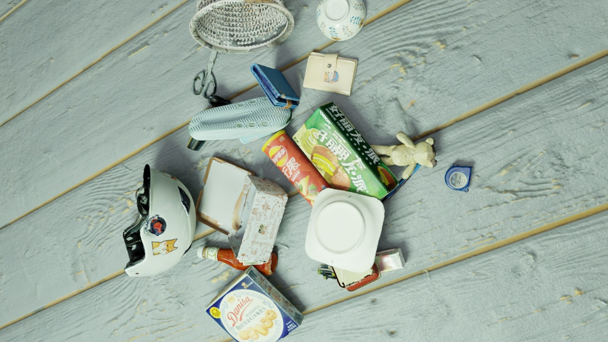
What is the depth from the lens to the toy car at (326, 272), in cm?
100.9
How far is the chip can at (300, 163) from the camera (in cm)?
101.9
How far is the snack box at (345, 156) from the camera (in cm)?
97.1
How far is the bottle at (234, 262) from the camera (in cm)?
109.4
